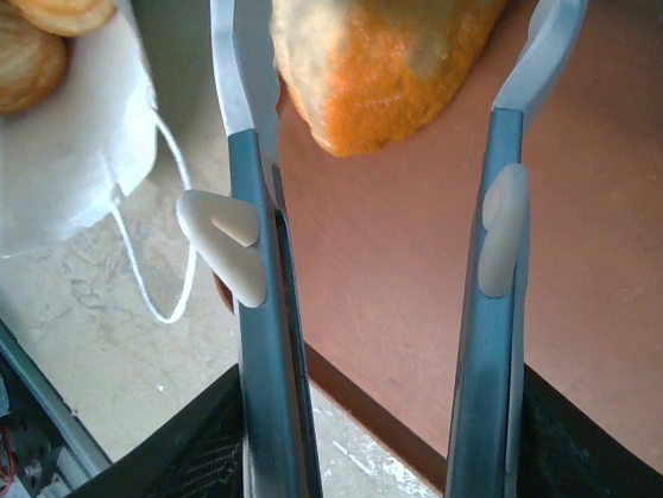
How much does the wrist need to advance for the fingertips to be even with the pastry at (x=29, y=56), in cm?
Around 26 centimetres.
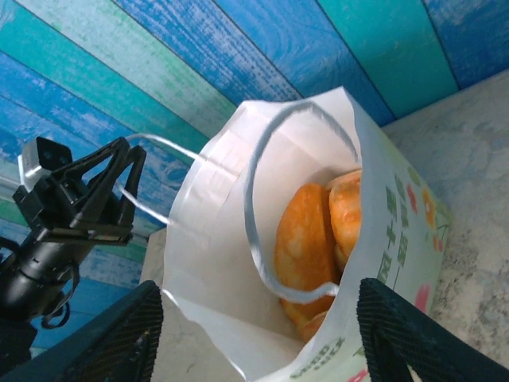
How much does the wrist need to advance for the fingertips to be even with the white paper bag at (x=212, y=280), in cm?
Around 15 centimetres.
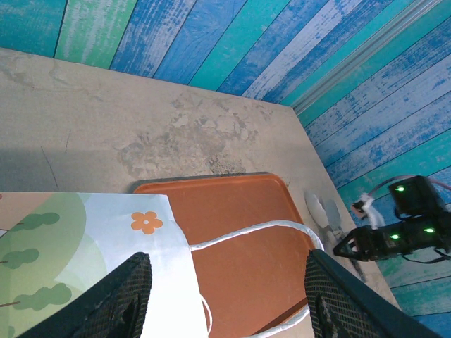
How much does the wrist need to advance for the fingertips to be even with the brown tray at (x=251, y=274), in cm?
Around 27 centimetres.
